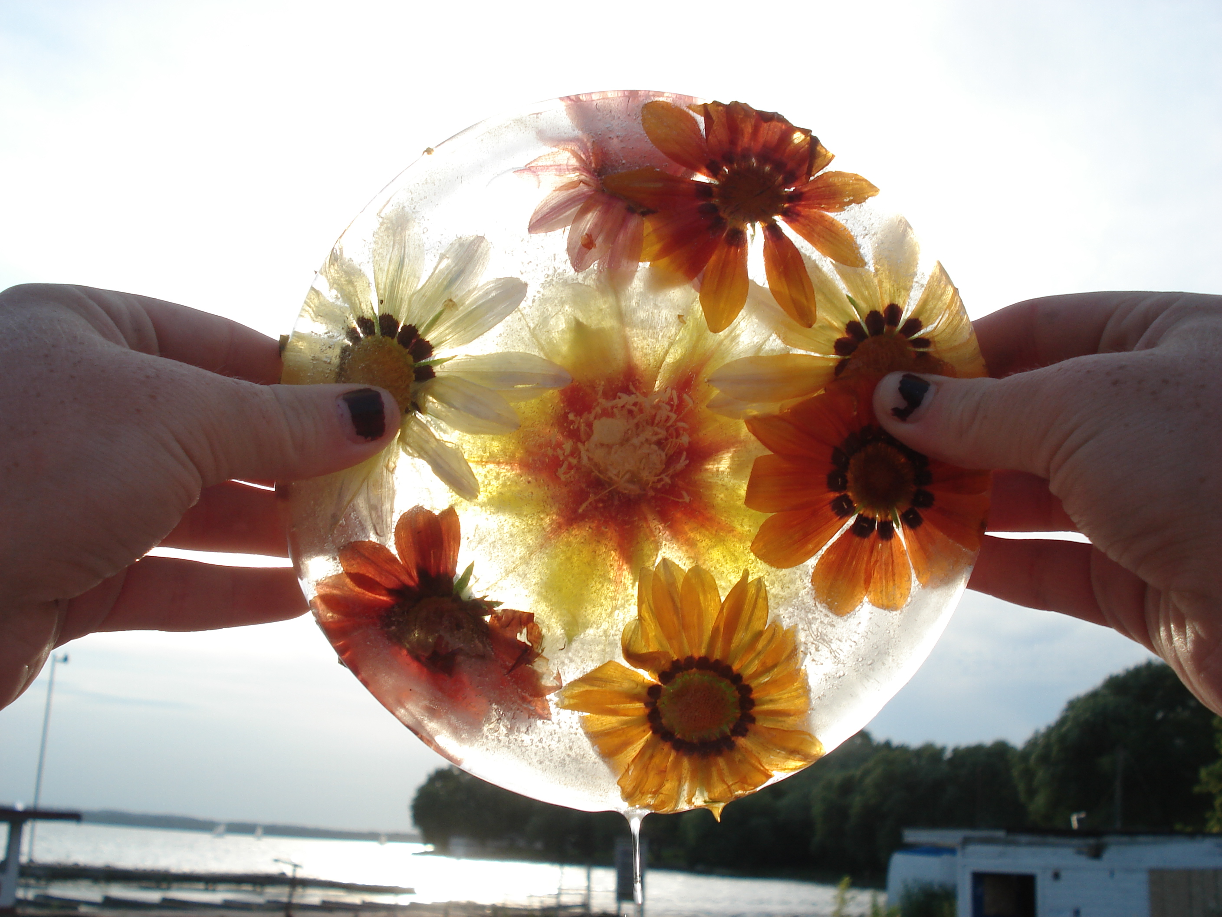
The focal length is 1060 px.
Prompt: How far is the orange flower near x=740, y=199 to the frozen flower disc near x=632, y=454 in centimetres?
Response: 7.2

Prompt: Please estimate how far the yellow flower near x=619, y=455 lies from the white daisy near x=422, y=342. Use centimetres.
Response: 5.8

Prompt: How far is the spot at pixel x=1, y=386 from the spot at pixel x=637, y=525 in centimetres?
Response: 15.4

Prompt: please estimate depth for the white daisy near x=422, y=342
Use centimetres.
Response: 26.8

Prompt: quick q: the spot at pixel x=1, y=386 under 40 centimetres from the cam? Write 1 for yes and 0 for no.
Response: 1

